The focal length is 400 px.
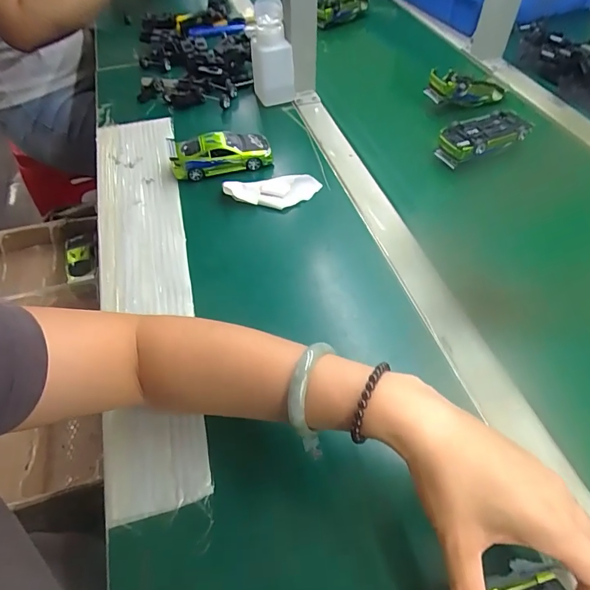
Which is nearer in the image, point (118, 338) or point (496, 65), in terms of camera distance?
point (118, 338)

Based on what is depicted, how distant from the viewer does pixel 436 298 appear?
20.15 inches

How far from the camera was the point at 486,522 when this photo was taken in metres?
0.212

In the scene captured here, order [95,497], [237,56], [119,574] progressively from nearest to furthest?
1. [119,574]
2. [95,497]
3. [237,56]

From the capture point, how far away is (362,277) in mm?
468

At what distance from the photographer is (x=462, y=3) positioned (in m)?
0.743

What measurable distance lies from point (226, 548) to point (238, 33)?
0.810m

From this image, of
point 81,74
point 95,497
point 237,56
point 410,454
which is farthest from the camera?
point 81,74

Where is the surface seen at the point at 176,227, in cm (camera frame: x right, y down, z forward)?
(-13.9, -7.9, 47.1)

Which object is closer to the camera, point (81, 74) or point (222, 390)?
point (222, 390)

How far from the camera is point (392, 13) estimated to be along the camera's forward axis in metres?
0.858

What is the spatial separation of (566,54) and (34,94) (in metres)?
1.102

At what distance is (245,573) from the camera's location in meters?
0.277

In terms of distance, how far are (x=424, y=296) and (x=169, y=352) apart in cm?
33.6

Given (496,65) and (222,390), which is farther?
(496,65)

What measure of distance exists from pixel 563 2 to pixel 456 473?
955mm

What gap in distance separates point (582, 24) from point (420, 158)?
0.529m

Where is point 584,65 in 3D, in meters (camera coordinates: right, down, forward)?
(0.429, -0.341, 0.596)

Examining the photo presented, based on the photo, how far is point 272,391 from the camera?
283 mm

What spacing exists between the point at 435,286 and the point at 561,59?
0.441m

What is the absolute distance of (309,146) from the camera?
1.852 feet

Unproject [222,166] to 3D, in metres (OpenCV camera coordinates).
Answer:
(-0.094, -0.166, 0.518)

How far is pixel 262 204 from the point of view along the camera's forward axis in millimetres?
490
